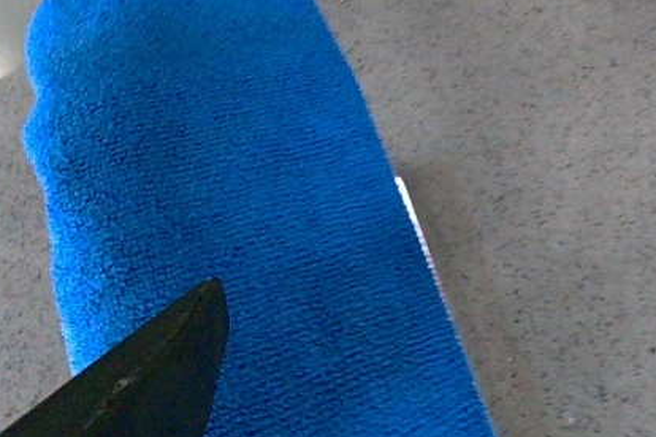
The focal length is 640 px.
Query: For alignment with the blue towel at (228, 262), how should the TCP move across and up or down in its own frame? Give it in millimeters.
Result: Left: 63 mm and down: 44 mm.
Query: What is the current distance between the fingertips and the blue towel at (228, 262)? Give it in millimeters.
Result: 102 mm.
